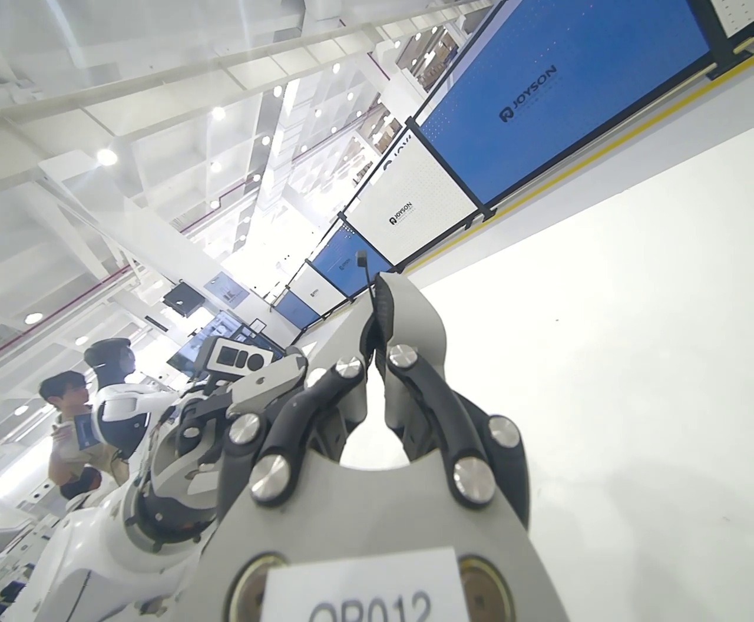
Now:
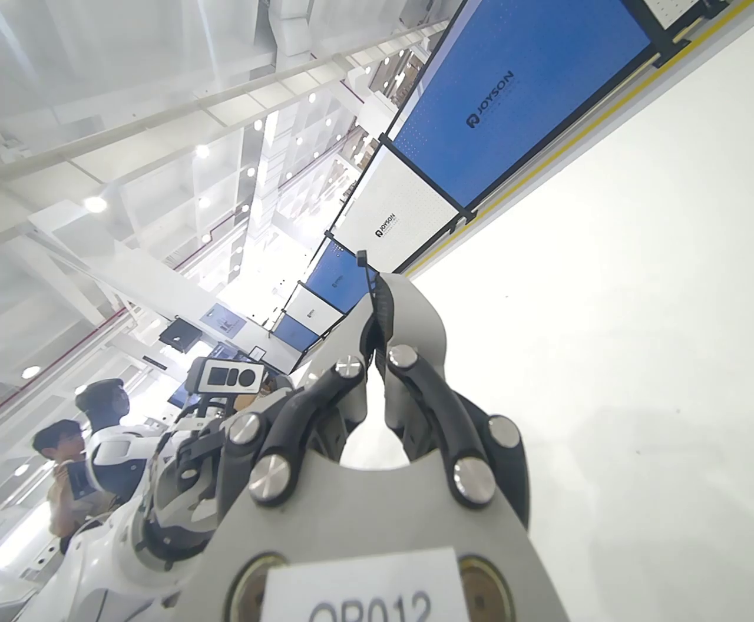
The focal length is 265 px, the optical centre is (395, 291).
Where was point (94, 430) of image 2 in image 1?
[101, 385]
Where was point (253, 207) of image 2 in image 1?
[264, 177]
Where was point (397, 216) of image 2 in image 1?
[414, 205]
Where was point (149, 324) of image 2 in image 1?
[152, 284]
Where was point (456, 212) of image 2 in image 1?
[474, 208]
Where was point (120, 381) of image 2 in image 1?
[128, 341]
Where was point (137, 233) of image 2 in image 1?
[146, 191]
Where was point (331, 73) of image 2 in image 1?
[359, 43]
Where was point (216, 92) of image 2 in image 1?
[238, 51]
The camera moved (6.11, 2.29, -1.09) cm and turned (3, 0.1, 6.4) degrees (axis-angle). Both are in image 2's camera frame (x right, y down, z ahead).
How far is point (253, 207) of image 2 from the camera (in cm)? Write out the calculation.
Same point in image 1: (264, 177)
Lens distortion: small
With the camera's turn undone = (264, 177) rotated by (-3, -0.1, -6.4) degrees = (255, 208)
Parallax in x = 255 − 253 = 2 px, too small to triangulate
Estimated depth ≈ 510.4 cm
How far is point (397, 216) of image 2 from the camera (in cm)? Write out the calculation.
Same point in image 1: (414, 205)
Lens distortion: small
With the camera's turn undone = (414, 205) rotated by (-3, -0.1, -6.4) degrees = (404, 219)
Parallax in x = 404 − 397 = 7 px, too small to triangulate
Estimated depth ≈ 230.8 cm
